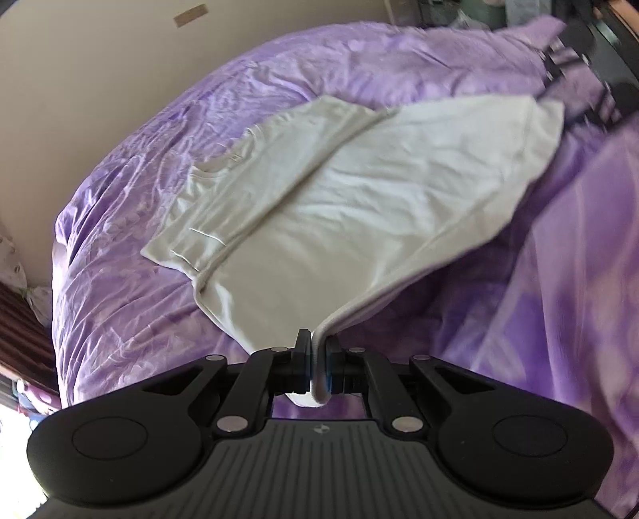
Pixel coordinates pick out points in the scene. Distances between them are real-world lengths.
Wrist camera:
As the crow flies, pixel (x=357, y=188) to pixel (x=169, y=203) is 0.392 m.
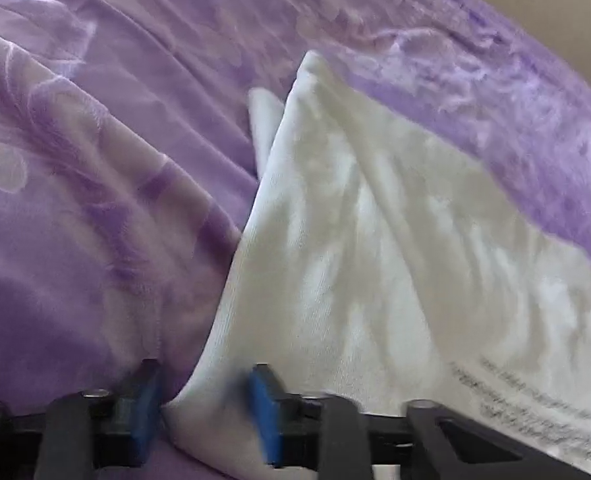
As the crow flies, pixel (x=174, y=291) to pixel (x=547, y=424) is 0.253 m.
